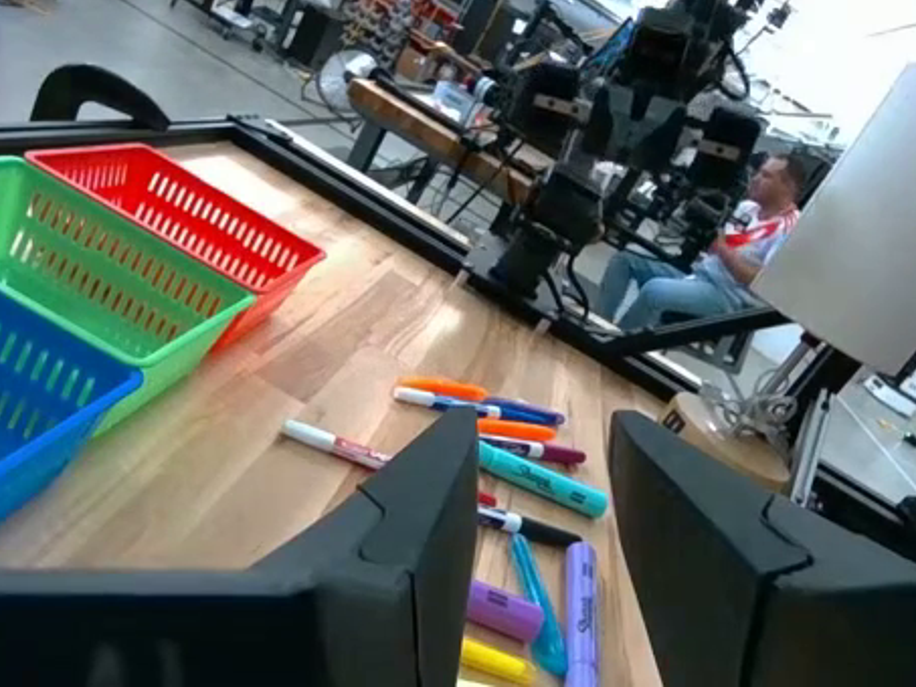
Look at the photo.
Question: Am I, at my fingertips, closer than 19cm to the green basket at pixel (x=79, y=263)?
(A) No
(B) Yes
Answer: (A) No

Question: Am I, at my fingertips, closer than 20cm to the blue marker at pixel (x=546, y=647)?
(A) Yes
(B) No
Answer: (B) No

Question: Am I, at my fingertips, closer than 27cm to the red basket at pixel (x=124, y=172)?
(A) Yes
(B) No
Answer: (B) No

Question: Am I, at my fingertips, closer than 80cm to the teal marker at pixel (x=506, y=465)?
(A) No
(B) Yes
Answer: (B) Yes

